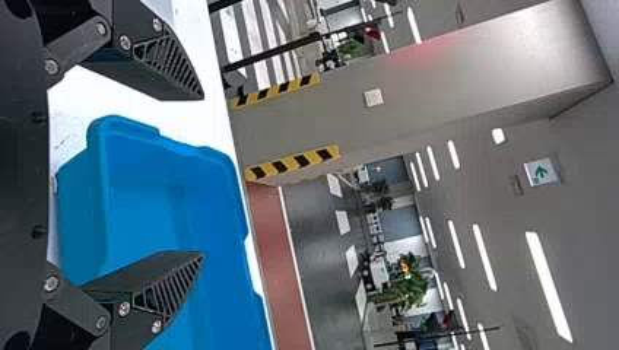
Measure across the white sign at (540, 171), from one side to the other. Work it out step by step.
True size ≈ 21.9 cm
Edges: (538, 161), (544, 183)
Size in pixels = √((544 − 538)² + (183 − 161)²) = 23 px
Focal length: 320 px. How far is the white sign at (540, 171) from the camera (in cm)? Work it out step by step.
Distance from the camera = focal length × true size ÷ size in pixels = 320 × 21.9 ÷ 23 = 304.7 cm
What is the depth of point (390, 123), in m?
2.392
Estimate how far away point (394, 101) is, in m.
2.408
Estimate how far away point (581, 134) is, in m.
2.530
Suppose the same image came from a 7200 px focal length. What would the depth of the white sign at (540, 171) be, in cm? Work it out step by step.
Distance from the camera = focal length × true size ÷ size in pixels = 7200 × 21.9 ÷ 23 = 6855.7 cm
